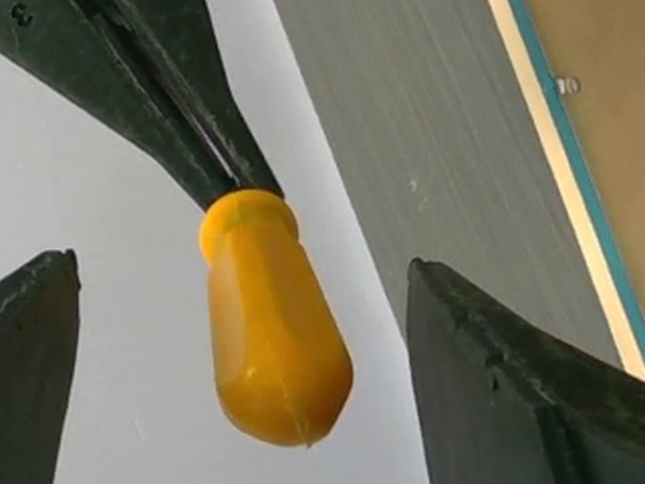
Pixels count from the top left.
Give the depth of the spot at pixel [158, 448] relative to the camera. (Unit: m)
The camera is 0.660 m from the spot at pixel [158, 448].
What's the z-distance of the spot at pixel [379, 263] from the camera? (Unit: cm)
Somewhere near 71.0 cm.
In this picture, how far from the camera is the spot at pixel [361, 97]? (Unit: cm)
66.9 cm.
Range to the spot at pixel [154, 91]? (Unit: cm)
About 20.1 cm.
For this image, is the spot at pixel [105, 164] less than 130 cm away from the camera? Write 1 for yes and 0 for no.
1
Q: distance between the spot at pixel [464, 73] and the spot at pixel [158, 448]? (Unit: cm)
approx 35.4 cm
